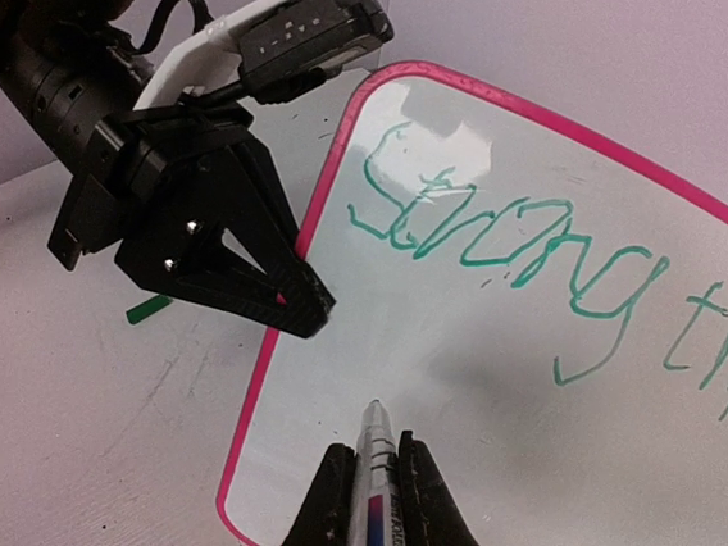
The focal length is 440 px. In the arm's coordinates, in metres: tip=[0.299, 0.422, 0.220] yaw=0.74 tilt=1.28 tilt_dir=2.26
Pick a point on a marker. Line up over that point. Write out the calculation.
Marker: pixel (376, 526)
Going straight down, the gripper lands at: (383, 461)
Offset right in the picture ~ -0.006 m
Offset up in the picture ~ -0.020 m
Picture right, in the arm's axes = (cos(yaw), sin(yaw)) = (cos(0.74), sin(0.74)) = (0.738, 0.674)
Picture up, in the arm's axes = (-sin(yaw), cos(yaw)) = (-0.674, 0.738)
Move = offset right * picture right + offset up * picture up = -0.006 * (0.738, 0.674) + (-0.020) * (-0.674, 0.738) = (0.009, -0.019) m
New position = tip + move = (0.299, 0.422) + (0.009, -0.019) = (0.308, 0.403) m
Length of the move = sqrt(0.009**2 + (-0.019)**2) = 0.021 m
Lined up already (within 0.02 m)? 0.021 >= 0.02, so no
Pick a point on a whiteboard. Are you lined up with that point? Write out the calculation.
Whiteboard: pixel (572, 322)
Going straight down, the gripper lands at: (383, 461)
Offset right in the picture ~ 0.073 m
Offset up in the picture ~ 0.054 m
Picture right, in the arm's axes = (cos(yaw), sin(yaw)) = (cos(0.74), sin(0.74)) = (0.738, 0.674)
Picture up, in the arm's axes = (-sin(yaw), cos(yaw)) = (-0.674, 0.738)
Move = offset right * picture right + offset up * picture up = 0.073 * (0.738, 0.674) + 0.054 * (-0.674, 0.738) = (0.017, 0.089) m
New position = tip + move = (0.299, 0.422) + (0.017, 0.089) = (0.316, 0.511) m
Length of the move = sqrt(0.017**2 + 0.089**2) = 0.091 m
Lined up (within 0.02 m)? 0.091 >= 0.02, so no
